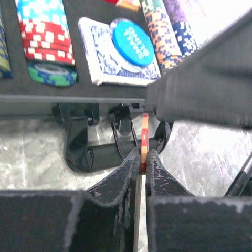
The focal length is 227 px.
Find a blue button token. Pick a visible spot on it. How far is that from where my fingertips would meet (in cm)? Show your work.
Where the fingertips would meet: pixel (145, 153), depth ≈ 14.9 cm
Blue button token: pixel (132, 39), depth ≈ 22.8 cm
Forward = object depth - fingertip depth = 22.8 - 14.9 = 7.9 cm
Right of the fingertips ≈ -1.6 cm
Down from the fingertips ≈ -10.6 cm
Total distance = √(forward² + right² + down²) = √(7.9² + (-1.6)² + (-10.6)²) = 13.3 cm
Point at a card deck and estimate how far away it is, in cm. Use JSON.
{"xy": [101, 52], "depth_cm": 21.5}
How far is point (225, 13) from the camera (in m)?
0.613
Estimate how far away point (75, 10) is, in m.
0.218
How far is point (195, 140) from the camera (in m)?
0.373
